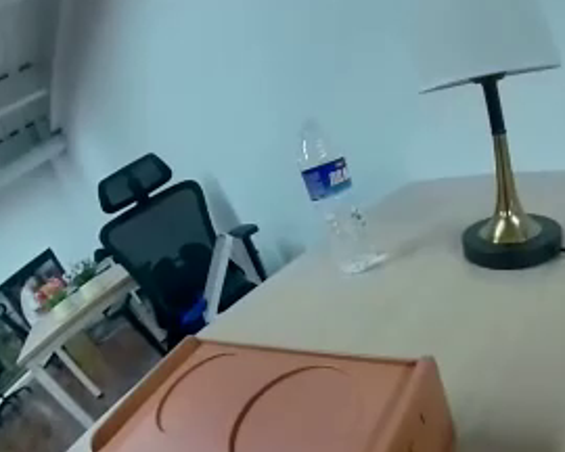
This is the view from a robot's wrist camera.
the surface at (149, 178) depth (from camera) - 154.3 cm
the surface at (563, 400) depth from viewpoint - 13.0 cm
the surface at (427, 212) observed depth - 58.9 cm
